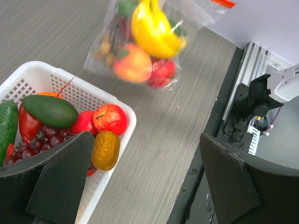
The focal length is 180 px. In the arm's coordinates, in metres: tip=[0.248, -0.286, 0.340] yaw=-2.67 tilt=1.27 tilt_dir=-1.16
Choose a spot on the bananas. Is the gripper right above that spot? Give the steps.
Bananas: at (152, 30)
Spot straight below the gripper: (121, 169)
Gap right in the picture ≈ 0.026 m
Gap up in the picture ≈ 0.211 m
Picture right, in the arm's axes = (cos(yaw), sin(yaw)) = (cos(-2.67), sin(-2.67)) = (-0.891, -0.454)
Picture up, in the arm's axes = (-sin(yaw), cos(yaw)) = (0.454, -0.891)
Move = gap right × picture right + gap up × picture up = 0.026 × (-0.891, -0.454) + 0.211 × (0.454, -0.891) = (0.073, -0.200) m
New position = tip + move = (0.248, -0.286) + (0.073, -0.200) = (0.321, -0.486) m
Length of the move = √(0.073² + (-0.200)²) = 0.213 m
Lined up (within 0.02 m)? 0.213 ≥ 0.02, so no
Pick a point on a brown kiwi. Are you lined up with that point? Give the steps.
Brown kiwi: at (105, 149)
Spot straight below the gripper: (121, 169)
Gap right in the picture ≈ -0.037 m
Gap up in the picture ≈ 0.019 m
Picture right, in the arm's axes = (cos(yaw), sin(yaw)) = (cos(-2.67), sin(-2.67)) = (-0.891, -0.454)
Picture up, in the arm's axes = (-sin(yaw), cos(yaw)) = (0.454, -0.891)
Move = gap right × picture right + gap up × picture up = -0.037 × (-0.891, -0.454) + 0.019 × (0.454, -0.891) = (0.042, 0.000) m
New position = tip + move = (0.248, -0.286) + (0.042, 0.000) = (0.290, -0.286) m
Length of the move = √(0.042² + 0.000²) = 0.042 m
Lined up (within 0.02 m)? 0.042 ≥ 0.02, so no
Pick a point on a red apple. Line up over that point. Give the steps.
Red apple: at (110, 119)
Spot straight below the gripper: (121, 169)
Gap right in the picture ≈ -0.033 m
Gap up in the picture ≈ 0.079 m
Picture right, in the arm's axes = (cos(yaw), sin(yaw)) = (cos(-2.67), sin(-2.67)) = (-0.891, -0.454)
Picture up, in the arm's axes = (-sin(yaw), cos(yaw)) = (0.454, -0.891)
Move = gap right × picture right + gap up × picture up = -0.033 × (-0.891, -0.454) + 0.079 × (0.454, -0.891) = (0.065, -0.055) m
New position = tip + move = (0.248, -0.286) + (0.065, -0.055) = (0.313, -0.341) m
Length of the move = √(0.065² + (-0.055)²) = 0.085 m
Already lined up (within 0.02 m)? 0.085 ≥ 0.02, so no
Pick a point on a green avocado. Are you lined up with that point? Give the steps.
Green avocado: at (50, 111)
Spot straight below the gripper: (121, 169)
Gap right in the picture ≈ -0.144 m
Gap up in the picture ≈ 0.090 m
Picture right, in the arm's axes = (cos(yaw), sin(yaw)) = (cos(-2.67), sin(-2.67)) = (-0.891, -0.454)
Picture up, in the arm's axes = (-sin(yaw), cos(yaw)) = (0.454, -0.891)
Move = gap right × picture right + gap up × picture up = -0.144 × (-0.891, -0.454) + 0.090 × (0.454, -0.891) = (0.169, -0.015) m
New position = tip + move = (0.248, -0.286) + (0.169, -0.015) = (0.417, -0.301) m
Length of the move = √(0.169² + (-0.015)²) = 0.170 m
Lined up (within 0.02 m)? 0.170 ≥ 0.02, so no
